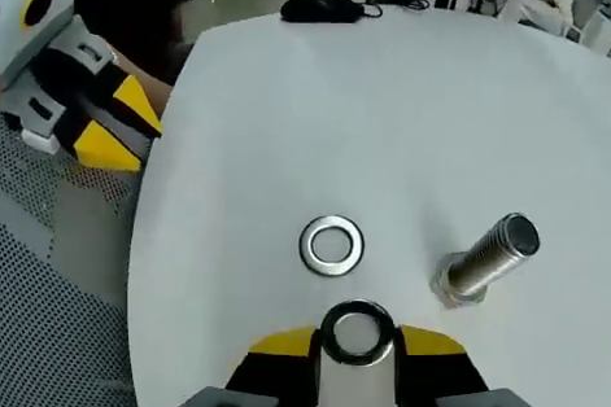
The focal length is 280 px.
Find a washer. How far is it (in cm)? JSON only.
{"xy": [328, 268], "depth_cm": 14.7}
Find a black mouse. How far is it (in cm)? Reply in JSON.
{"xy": [309, 5], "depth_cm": 28.1}
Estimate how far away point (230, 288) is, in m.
0.14
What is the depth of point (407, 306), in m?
0.14
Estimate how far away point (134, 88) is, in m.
0.13
